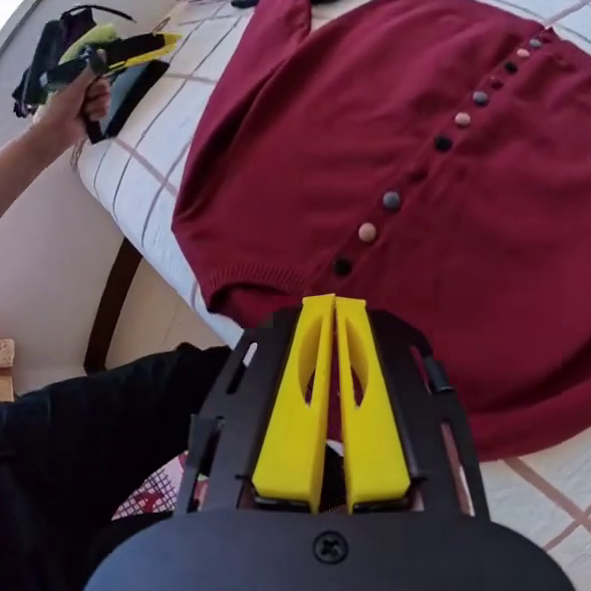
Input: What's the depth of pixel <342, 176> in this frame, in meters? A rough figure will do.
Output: approx. 0.22 meters
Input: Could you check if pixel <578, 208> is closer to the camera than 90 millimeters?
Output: no
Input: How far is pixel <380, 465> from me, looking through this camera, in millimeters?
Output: approx. 58 millimeters
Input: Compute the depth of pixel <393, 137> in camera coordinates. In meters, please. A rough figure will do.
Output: approx. 0.21 meters
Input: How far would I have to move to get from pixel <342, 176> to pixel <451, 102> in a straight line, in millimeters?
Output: approx. 119 millimeters
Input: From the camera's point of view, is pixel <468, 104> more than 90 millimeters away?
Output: yes
